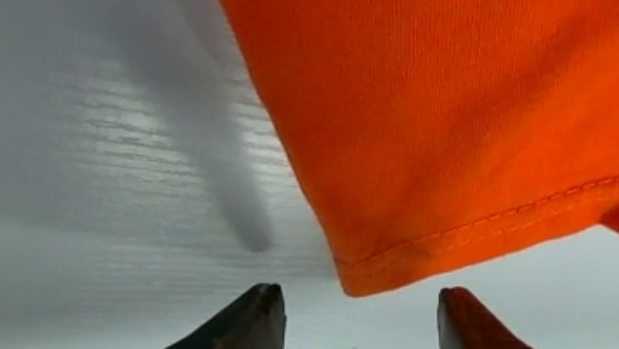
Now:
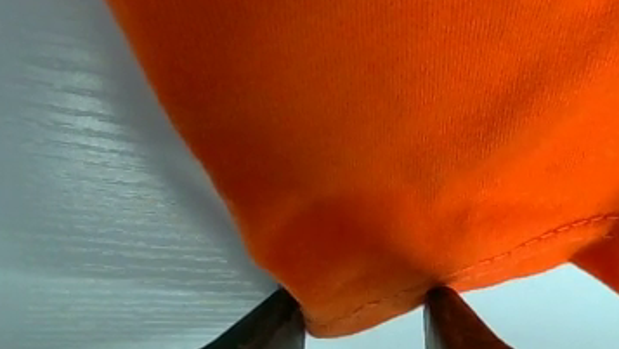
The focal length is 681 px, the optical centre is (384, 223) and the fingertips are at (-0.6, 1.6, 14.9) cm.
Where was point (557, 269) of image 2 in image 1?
[588, 231]
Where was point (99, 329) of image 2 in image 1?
[127, 292]
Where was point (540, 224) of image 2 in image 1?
[569, 180]
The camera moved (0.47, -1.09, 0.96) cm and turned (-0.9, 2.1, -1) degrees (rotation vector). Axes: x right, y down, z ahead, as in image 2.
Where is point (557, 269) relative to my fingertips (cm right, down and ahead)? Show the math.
Match in image 1: (588, 231)
Lens distortion: small
Corrected for the turn = (588, 231) rotated by (0.9, -2.1, 1) degrees = (561, 224)
Shift in y = 224 - 269 = -45 px
Pixels from centre = 224 - 223 = 1 px
Depth = (focal length · move down - pixels from centre · move ahead) / shift = (681 · (-1.09) - 1 · 0.96) / (-45) = (-742.29 - 0.96) / (-45) = -743.25 / (-45) = 16.5 cm
Right of the camera = (x - centre x) · depth / focal length = (557 - 384) · 16.5 / 681 = 4.2 cm
Down from the camera = (y - centre y) · depth / focal length = (269 - 223) · 16.5 / 681 = 1.1 cm
From the fingertips = (right, down, depth) - fingertips = (4.2, 1.1, 16.5) - (-0.6, 1.6, 14.9) = (4.8, -0.5, 1.6) cm
Between the fingers? maybe
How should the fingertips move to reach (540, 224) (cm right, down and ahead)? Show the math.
Match in image 1: (569, 180)
Lens distortion: small
Corrected for the turn = (569, 180) rotated by (0.9, -2.1, 1) degrees = (543, 173)
Shift in y = 173 - 224 = -51 px
Pixels from centre = 173 - 223 = -50 px
Depth = (focal length · move down - pixels from centre · move ahead) / shift = (681 · (-1.09) - (-50) · 0.96) / (-51) = (-742.29 - (-48)) / (-51) = -694.29 / (-51) = 13.6 cm
Right of the camera = (x - centre x) · depth / focal length = (540 - 384) · 13.6 / 681 = 3.1 cm
Down from the camera = (y - centre y) · depth / focal length = (224 - 223) · 13.6 / 681 = 0.0 cm
From the fingertips = (right, down, depth) - fingertips = (3.1, 0.0, 13.6) - (-0.6, 1.6, 14.9) = (3.7, -1.6, -1.3) cm
Between the fingers? no
